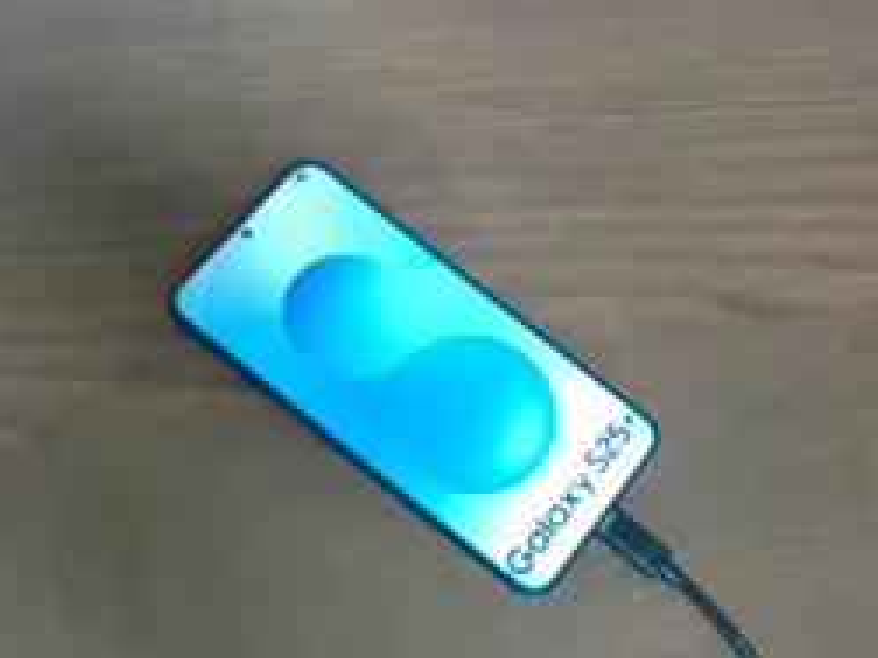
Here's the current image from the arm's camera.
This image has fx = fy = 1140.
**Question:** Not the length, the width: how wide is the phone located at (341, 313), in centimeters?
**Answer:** 7.3 centimeters

